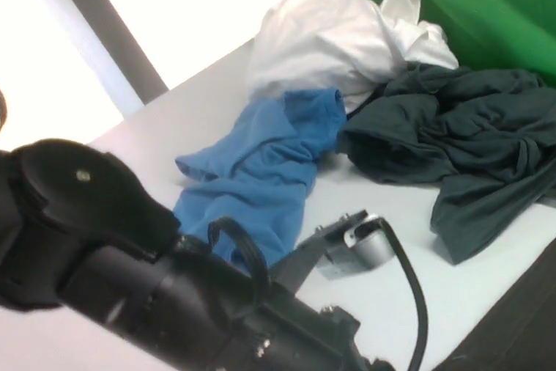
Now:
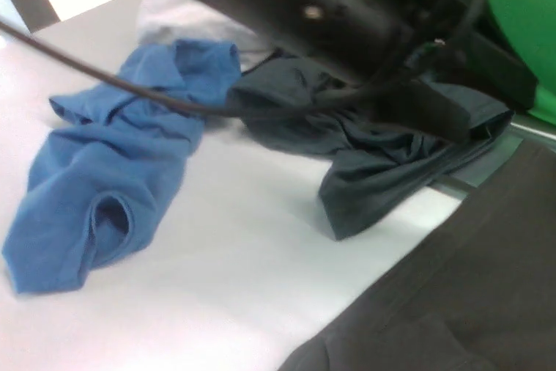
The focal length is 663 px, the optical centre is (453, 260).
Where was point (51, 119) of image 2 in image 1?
[179, 179]
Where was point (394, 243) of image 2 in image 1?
[510, 262]
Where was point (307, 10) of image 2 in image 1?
moved
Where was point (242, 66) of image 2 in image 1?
[347, 109]
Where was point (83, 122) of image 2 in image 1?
[208, 178]
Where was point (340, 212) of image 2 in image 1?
[454, 237]
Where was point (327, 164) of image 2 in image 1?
[436, 191]
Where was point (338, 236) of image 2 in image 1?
[454, 261]
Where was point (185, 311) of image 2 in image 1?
hidden
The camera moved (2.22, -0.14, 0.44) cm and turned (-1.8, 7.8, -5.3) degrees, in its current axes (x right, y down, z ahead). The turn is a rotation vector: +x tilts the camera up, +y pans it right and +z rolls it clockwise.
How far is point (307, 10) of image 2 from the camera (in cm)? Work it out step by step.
Same point in image 1: it moved, so can't triangulate
Depth by eye ≈ 34.1 cm
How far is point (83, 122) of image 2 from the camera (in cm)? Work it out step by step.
Same point in image 1: (208, 178)
Lens distortion: small
Corrected for the turn = (208, 178) rotated by (1.8, -7.8, 5.3) degrees = (108, 123)
Disparity in x = 108 - 83 = 25 px
Pixels from centre = 108 - 453 = -345 px
Depth = (focal length · move right - pixels from centre · move ahead) / disparity = (663 · 2.22 - (-345) · 0.44) / 25 = (1471.86 - (-151.8)) / 25 = 1623.66 / 25 = 64.9 cm
